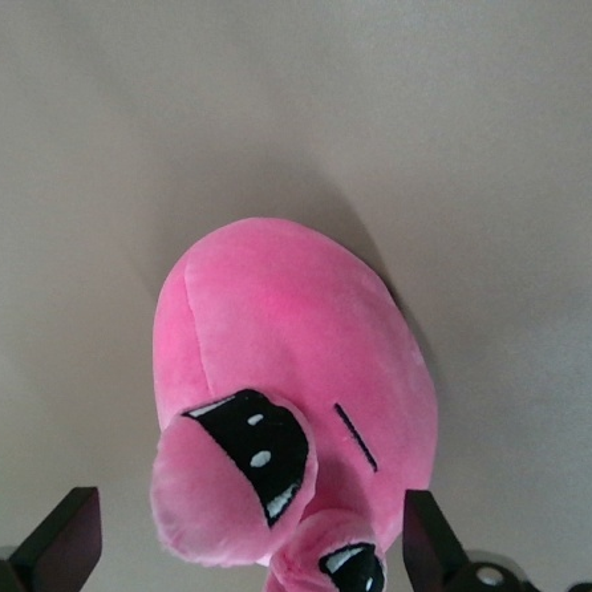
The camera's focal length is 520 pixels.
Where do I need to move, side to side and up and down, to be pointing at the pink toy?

1.5 centimeters to the right / 2.7 centimeters up

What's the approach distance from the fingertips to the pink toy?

4.5 centimeters

